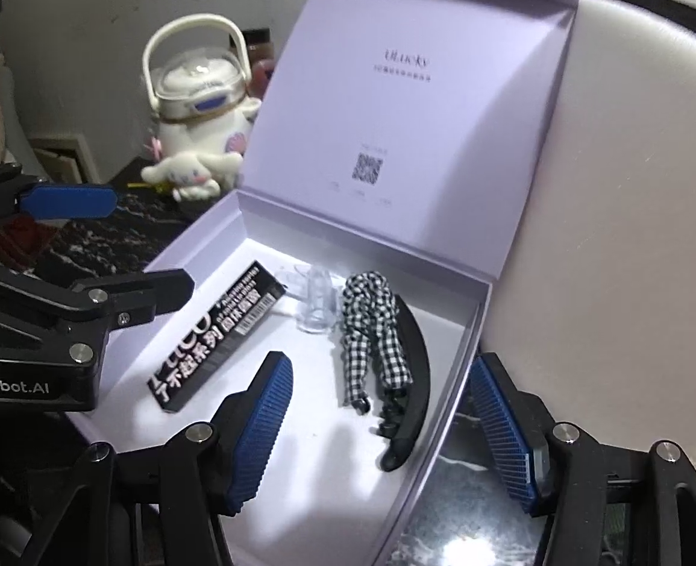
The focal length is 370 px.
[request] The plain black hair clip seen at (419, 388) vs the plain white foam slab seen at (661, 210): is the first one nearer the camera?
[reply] No.
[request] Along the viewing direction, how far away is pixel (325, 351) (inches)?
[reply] 10.5 in.
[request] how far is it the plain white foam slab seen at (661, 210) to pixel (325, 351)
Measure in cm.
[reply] 22.6 cm.
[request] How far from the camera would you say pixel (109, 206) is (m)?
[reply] 0.175 m.
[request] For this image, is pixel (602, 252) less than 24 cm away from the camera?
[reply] Yes.
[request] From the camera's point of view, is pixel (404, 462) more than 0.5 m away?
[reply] No.
